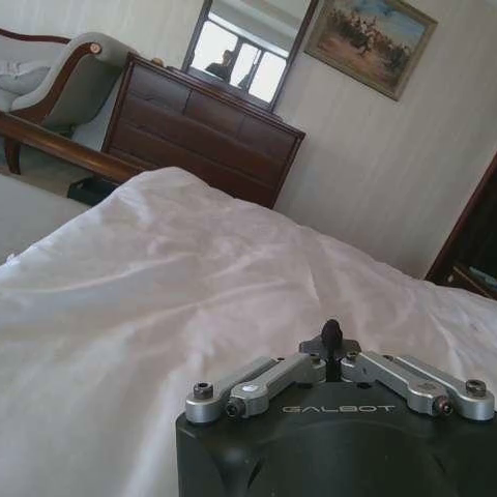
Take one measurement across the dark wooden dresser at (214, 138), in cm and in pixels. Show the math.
Physical size: about 113.4 cm
Endpoints: (116, 103), (290, 166)
Size in pixels = sqrt((290 - 116)^2 + (166 - 103)^2) = 185 px
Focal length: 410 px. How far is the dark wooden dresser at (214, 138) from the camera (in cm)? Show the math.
Distance = focal length * physical size / size in pixels = 410 * 113.4 / 185 = 251.3 cm
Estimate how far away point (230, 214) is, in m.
1.06
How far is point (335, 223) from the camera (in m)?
3.41
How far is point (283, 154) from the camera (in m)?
2.69
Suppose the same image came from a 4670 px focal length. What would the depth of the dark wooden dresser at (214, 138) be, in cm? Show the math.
Distance = focal length * physical size / size in pixels = 4670 * 113.4 / 185 = 2862.6 cm
